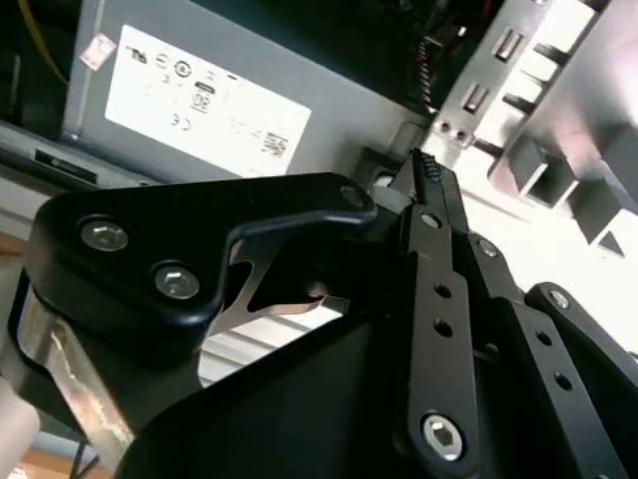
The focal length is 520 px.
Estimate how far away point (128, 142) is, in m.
0.22
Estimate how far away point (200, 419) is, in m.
0.06
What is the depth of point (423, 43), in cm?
32.3
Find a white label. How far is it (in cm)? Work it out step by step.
Location: (178, 99)
Edges: (114, 71), (294, 150)
Span in pixels = √((294 − 114)² + (150 − 71)²) = 197 px
Real span ≈ 7.8 cm
Depth = focal length × real span ÷ span in pixels = 520 × 7.8 ÷ 197 = 20.6 cm
